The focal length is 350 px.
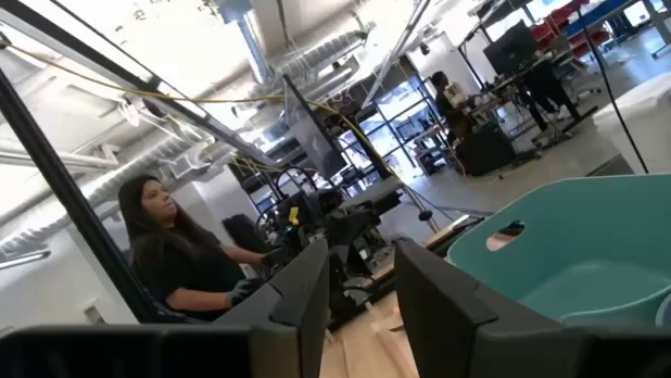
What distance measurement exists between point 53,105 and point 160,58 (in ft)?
3.256

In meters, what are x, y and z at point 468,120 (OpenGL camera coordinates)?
(1.615, 0.837, -4.314)

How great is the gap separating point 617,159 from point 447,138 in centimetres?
203.1

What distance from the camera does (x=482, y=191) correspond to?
3822mm

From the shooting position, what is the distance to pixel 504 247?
0.477 metres

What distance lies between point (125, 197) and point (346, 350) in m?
1.230

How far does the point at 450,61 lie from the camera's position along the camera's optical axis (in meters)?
4.876

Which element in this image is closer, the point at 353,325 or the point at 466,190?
the point at 353,325

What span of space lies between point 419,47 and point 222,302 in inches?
183.69

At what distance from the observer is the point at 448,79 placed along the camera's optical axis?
466.5 centimetres

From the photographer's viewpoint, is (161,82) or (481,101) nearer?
(161,82)

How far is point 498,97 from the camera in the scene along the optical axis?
414.5cm

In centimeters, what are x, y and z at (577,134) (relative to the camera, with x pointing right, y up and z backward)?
(256.3, 58.1, -375.6)

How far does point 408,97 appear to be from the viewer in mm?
5055

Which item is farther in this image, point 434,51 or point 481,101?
point 434,51

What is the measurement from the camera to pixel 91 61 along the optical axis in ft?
5.728

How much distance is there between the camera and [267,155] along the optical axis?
16.242 feet

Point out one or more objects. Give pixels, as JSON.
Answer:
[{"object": "person", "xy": [166, 243]}]
